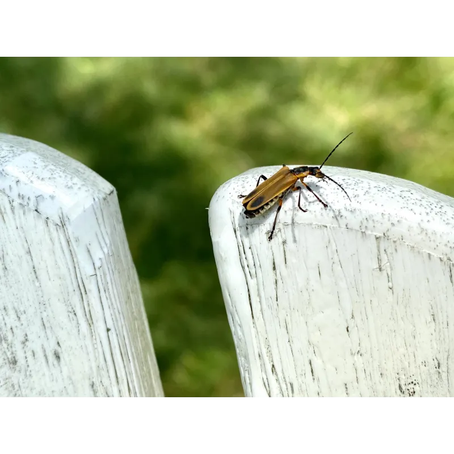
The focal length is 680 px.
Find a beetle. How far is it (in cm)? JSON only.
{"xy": [282, 189], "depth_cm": 10.1}
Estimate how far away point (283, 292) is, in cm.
9.8
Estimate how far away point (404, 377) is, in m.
0.103
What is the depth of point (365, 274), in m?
0.095
